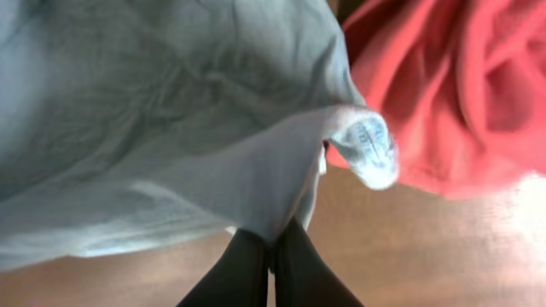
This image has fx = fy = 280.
> How far away from the viewer does pixel (408, 206) sit in mm? Leave out the unit.
234
> Estimate, in the real 3D scene, the distance from pixel (404, 109) to pixel (408, 206). Answer in mm. Leave out the unit.
96
> So how far away from us is pixel (383, 42) in this picture in mm? Leave out the unit.
171
> I want to know how far pixel (372, 86) is from the camera. Answer in mm. Leave out the unit.
191
> How far off is pixel (421, 160) from whoever took this picture in mm? Leave out the unit.
197
> Pixel (404, 109) — depth in mm? Leave out the unit.
181
> Quick check: how far is pixel (492, 215) from pixel (421, 160) in mm? Leave out the unit.
81
